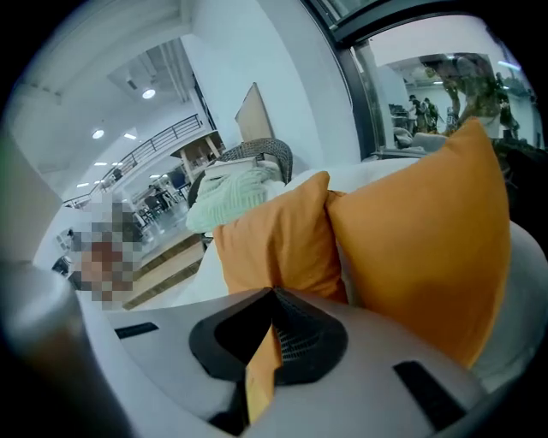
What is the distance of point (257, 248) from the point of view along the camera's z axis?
0.123 m

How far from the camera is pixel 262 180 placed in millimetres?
384

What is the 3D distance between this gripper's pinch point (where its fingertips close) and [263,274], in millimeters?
11

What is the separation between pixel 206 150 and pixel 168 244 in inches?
55.00

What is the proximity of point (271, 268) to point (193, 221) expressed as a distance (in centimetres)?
43.8

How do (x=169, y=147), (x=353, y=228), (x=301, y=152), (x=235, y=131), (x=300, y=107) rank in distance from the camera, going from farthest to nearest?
(x=169, y=147), (x=235, y=131), (x=301, y=152), (x=300, y=107), (x=353, y=228)

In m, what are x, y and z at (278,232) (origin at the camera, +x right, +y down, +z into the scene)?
(0.005, 0.009, 0.122)

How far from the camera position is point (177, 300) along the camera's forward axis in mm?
285

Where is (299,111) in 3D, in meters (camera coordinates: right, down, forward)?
(0.099, -0.429, 0.399)

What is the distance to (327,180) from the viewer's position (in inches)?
5.24

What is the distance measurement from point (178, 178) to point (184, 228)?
167.6cm

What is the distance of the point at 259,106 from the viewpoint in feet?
1.960

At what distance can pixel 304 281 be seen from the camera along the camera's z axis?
0.115m

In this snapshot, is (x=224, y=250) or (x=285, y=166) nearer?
(x=224, y=250)

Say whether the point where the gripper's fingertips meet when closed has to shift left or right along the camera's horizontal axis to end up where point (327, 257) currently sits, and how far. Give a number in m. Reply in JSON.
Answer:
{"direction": "right", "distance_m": 0.060}

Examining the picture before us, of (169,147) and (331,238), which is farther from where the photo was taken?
(169,147)

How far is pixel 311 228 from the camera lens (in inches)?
4.75

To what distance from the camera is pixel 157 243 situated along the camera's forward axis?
4.224 feet

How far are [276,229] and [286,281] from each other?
5.0 centimetres

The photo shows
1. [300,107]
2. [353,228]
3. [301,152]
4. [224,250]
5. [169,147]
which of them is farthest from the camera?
[169,147]

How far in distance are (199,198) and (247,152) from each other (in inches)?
14.39

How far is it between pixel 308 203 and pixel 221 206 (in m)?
0.307

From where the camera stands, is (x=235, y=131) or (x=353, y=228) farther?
(x=235, y=131)

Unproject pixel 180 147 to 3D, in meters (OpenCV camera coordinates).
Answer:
(-0.998, -0.812, 1.086)

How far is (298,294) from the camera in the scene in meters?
0.093

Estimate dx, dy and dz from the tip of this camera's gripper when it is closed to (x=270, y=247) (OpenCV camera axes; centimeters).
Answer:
(0.4, -3.0, 1.2)

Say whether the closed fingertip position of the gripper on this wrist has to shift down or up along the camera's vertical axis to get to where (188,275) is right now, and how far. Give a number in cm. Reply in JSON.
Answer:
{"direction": "down", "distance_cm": 37.4}
